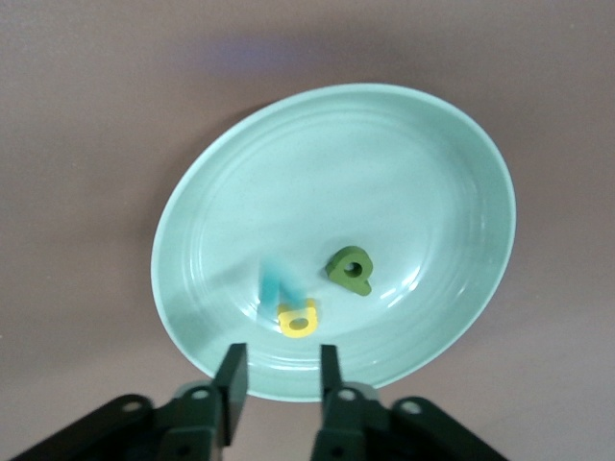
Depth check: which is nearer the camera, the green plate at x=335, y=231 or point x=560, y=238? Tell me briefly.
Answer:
It looks like the green plate at x=335, y=231 is nearer.
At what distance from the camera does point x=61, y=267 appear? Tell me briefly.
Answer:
7.6 in or so.
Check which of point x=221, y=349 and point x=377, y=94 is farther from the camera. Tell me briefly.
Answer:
Point x=221, y=349, it's more distant.
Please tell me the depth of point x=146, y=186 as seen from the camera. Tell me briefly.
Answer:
Roughly 7.2 in from the viewpoint.
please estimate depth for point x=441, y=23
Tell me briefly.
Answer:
About 6.9 in from the camera.
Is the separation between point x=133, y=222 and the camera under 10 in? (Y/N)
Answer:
Y
